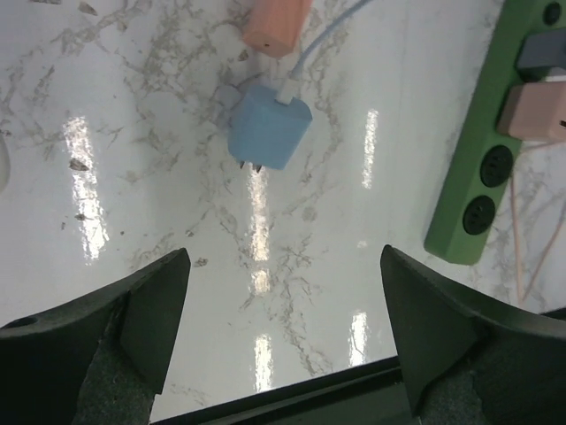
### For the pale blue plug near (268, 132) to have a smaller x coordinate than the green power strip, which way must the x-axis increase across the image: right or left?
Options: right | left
right

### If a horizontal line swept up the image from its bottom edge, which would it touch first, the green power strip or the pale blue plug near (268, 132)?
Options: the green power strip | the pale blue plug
the green power strip

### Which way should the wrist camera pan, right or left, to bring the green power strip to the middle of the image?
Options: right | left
right

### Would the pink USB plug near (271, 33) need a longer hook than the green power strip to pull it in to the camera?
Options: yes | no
no

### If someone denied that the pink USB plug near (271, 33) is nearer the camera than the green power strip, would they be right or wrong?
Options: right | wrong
wrong

